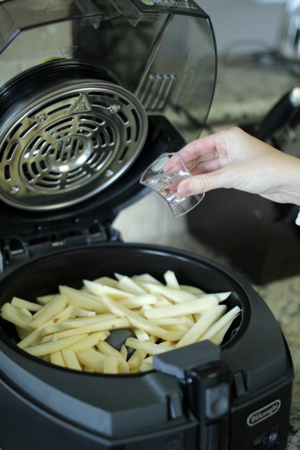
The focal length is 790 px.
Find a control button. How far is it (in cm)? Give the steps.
Position in the image: (217, 400)
Edges: (213, 418), (221, 382)
Span in pixels = sqrt((221 - 213)^2 + (418 - 382)^2) = 37 px
True span: about 3.1 cm
Distance from the camera = focal length * true span / span in pixels = 790 * 3.1 / 37 = 66.2 cm
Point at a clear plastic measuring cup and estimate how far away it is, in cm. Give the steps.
Position in the image: (170, 182)
Edges: (156, 159), (188, 212)
Span in pixels = sqrt((188 - 156)^2 + (212 - 159)^2) = 62 px
True span: about 6.6 cm
Distance from the camera = focal length * true span / span in pixels = 790 * 6.6 / 62 = 84.1 cm
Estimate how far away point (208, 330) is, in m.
0.815
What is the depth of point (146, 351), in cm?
79.8
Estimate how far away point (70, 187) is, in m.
0.900
